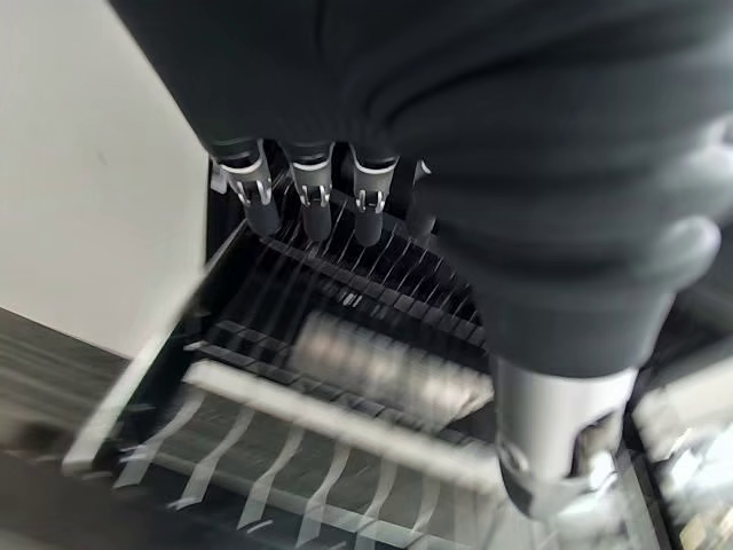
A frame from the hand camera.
Which is farther away in this picture, the point at (x=499, y=166) or the point at (x=715, y=313)?
A: the point at (x=499, y=166) B: the point at (x=715, y=313)
B: the point at (x=715, y=313)
Which is farther away in this picture, the point at (x=573, y=424) or the point at (x=707, y=479)?
A: the point at (x=573, y=424) B: the point at (x=707, y=479)
B: the point at (x=707, y=479)
Which is farther away in this picture, the point at (x=649, y=367) or the point at (x=195, y=312)?
A: the point at (x=649, y=367) B: the point at (x=195, y=312)
A: the point at (x=649, y=367)
So how far away from us is the point at (x=569, y=429) in this picture?
A: 41 mm B: 72 mm
B: 72 mm
Find the real distance, not the image one, between the point at (x=649, y=367) and the point at (x=715, y=313).
A: 98 mm B: 62 mm
A: 98 mm
